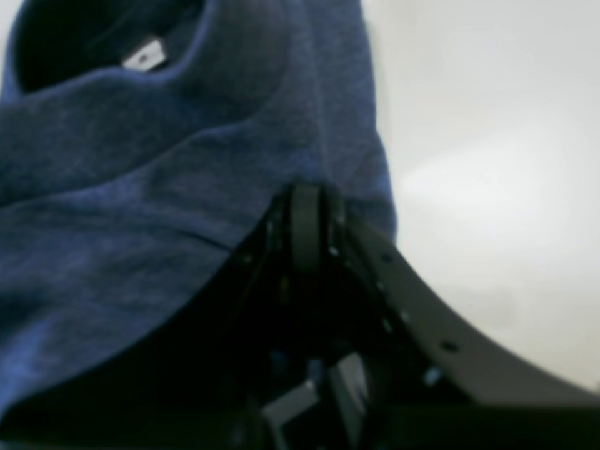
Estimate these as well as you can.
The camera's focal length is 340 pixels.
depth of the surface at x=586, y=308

About 8.9 centimetres.

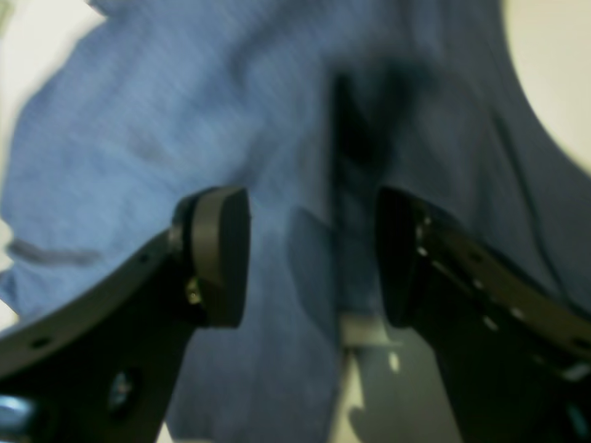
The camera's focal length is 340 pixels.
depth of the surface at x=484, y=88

About 10.8 centimetres.

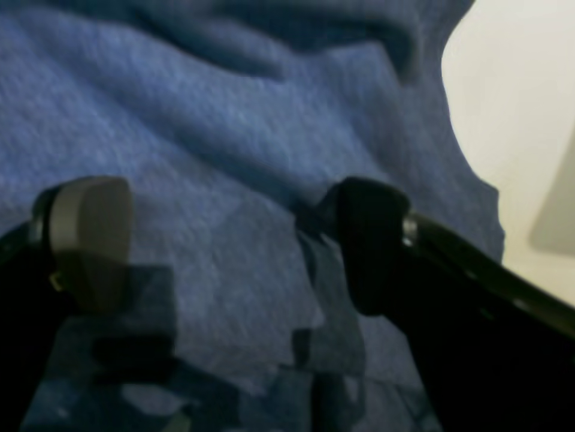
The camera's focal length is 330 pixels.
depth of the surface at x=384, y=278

About 8.0 centimetres.

